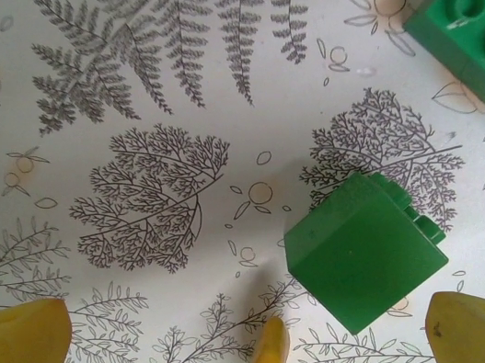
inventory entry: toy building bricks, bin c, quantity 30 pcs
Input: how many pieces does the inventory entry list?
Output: 30 pcs
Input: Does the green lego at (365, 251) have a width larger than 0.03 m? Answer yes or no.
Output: yes
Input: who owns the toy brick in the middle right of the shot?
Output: can't tell who owns it from a photo.
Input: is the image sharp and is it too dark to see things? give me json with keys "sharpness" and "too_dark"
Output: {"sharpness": "a bit soft", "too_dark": false}
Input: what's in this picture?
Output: two green toy bricks, one cut off by the top right corner, on a pale surface printed with ferns and leafy sprigs, with yellow rounded tips poking in along the bottom edge.
